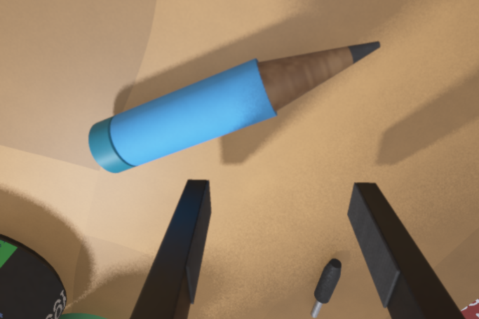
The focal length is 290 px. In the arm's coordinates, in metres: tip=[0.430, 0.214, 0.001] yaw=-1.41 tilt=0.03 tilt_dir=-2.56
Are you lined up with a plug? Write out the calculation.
Plug: pixel (326, 284)
Spot straight below the gripper: (277, 172)
Error right in the picture ≈ 0.026 m
Error up in the picture ≈ -0.063 m
Picture right, in the arm's axes = (cos(yaw), sin(yaw)) = (cos(-1.41), sin(-1.41)) = (0.160, -0.987)
Picture up, in the arm's axes = (-sin(yaw), cos(yaw)) = (0.987, 0.160)
Move = error right * picture right + error up * picture up = 0.026 * (0.160, -0.987) + (-0.063) * (0.987, 0.160) = (-0.058, -0.036) m
New position = tip + move = (0.430, 0.214) + (-0.058, -0.036) = (0.372, 0.178) m
Length of the move = sqrt((-0.058)^2 + (-0.036)^2) = 0.068 m
Lined up (within 0.02 m)? 0.068 >= 0.02, so no
